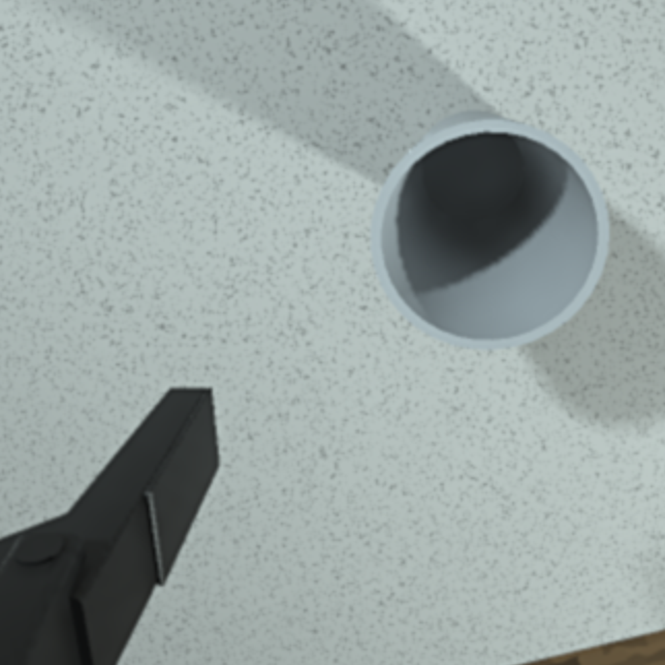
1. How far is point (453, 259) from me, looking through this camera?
Somewhere near 10.8 in.
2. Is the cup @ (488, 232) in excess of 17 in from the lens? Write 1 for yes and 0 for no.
0
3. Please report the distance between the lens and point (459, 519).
Looks like 14.5 in.
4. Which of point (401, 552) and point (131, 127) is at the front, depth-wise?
Point (131, 127), it seems.
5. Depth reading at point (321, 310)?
It's roughly 13.3 in from the lens.
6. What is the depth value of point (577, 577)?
Roughly 14.7 in from the viewpoint.
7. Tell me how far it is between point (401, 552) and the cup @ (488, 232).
roughly 6.5 in
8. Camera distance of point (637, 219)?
It's 12.0 in away.
